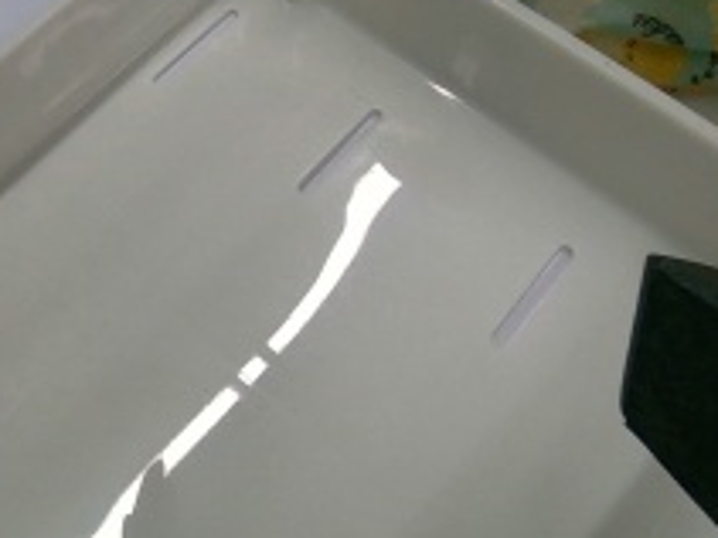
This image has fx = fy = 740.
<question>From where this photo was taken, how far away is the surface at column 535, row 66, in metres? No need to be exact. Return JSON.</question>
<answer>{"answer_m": 0.20}</answer>
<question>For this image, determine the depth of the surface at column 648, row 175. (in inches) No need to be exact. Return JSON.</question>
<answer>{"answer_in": 8}</answer>
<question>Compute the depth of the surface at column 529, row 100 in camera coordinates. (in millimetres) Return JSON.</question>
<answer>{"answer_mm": 206}</answer>
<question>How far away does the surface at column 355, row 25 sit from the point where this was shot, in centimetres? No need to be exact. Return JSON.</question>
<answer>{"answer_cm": 22}</answer>
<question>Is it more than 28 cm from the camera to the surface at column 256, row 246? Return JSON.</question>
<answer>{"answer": false}</answer>
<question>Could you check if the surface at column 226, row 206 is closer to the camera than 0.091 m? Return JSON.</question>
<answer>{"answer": false}</answer>
